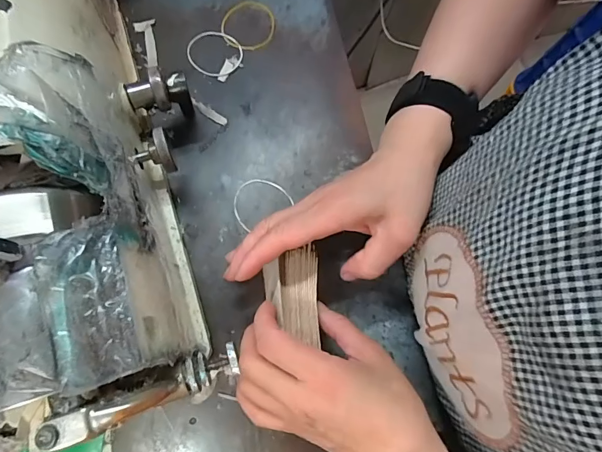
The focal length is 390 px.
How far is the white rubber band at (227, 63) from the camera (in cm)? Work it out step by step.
Edge pixels: (186, 56), (243, 56)
Physical size ≈ 5.5 cm
Apparent size = 243 - 186 = 57 px
Depth = focal length * physical size / apparent size = 390 * 5.5 / 57 = 37.6 cm
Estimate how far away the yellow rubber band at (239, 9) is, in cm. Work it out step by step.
Edge pixels: (220, 25), (276, 25)
Physical size ≈ 5.5 cm
Apparent size = 276 - 220 = 56 px
Depth = focal length * physical size / apparent size = 390 * 5.5 / 56 = 38.3 cm
